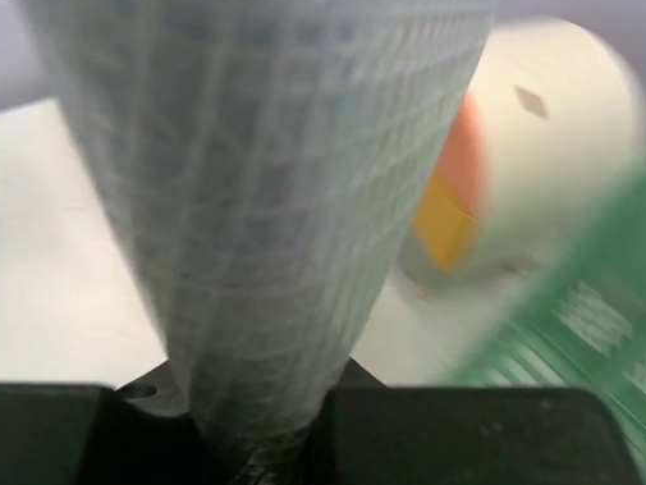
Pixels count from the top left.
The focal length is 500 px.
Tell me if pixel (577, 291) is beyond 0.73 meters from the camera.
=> no
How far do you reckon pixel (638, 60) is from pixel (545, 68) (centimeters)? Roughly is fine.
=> approx. 12 centimeters
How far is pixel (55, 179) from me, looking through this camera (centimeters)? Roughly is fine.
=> approx. 66 centimeters
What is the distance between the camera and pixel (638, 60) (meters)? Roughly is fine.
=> approx. 0.48 meters
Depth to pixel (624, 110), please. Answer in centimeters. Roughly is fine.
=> approx. 42 centimeters
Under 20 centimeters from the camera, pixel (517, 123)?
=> no
